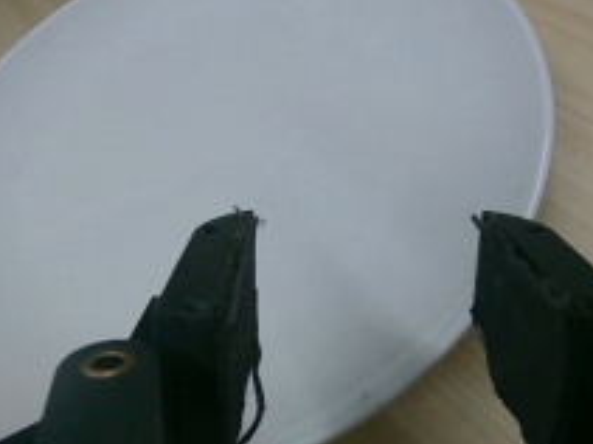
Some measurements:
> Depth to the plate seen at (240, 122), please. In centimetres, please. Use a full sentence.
The photo places the plate seen at (240, 122) at a depth of 20.6 cm.
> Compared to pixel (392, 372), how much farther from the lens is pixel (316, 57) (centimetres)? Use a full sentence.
Seen from the camera, pixel (316, 57) lies further off than pixel (392, 372) by about 8.3 cm.
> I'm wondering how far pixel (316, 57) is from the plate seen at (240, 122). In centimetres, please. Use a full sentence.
Taking depth into account, the plate seen at (240, 122) and pixel (316, 57) are 3.5 cm apart.
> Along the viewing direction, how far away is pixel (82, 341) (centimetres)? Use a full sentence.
From the lens, pixel (82, 341) is about 17.4 cm away.
